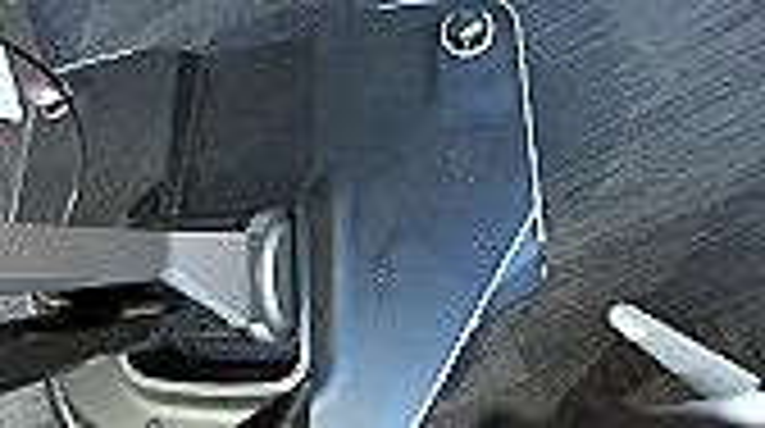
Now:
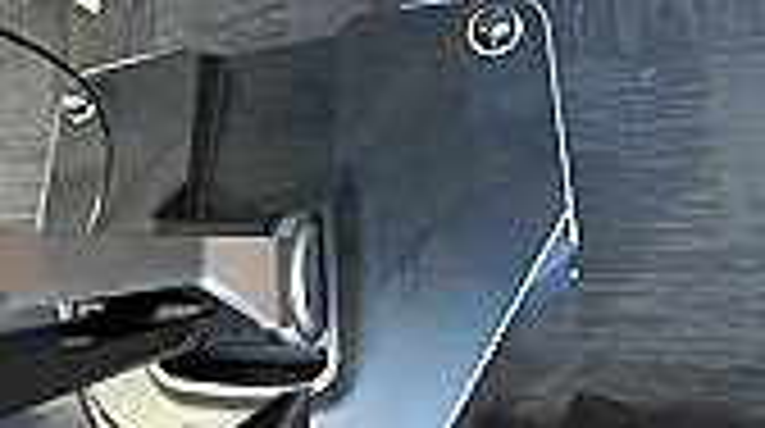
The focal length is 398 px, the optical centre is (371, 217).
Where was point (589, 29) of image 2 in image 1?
out of view
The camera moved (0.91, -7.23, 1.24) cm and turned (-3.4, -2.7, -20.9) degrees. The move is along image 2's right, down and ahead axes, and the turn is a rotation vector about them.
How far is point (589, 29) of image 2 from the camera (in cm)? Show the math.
In image 1: out of view, so can't triangulate
Depth by eye ≈ 65.7 cm
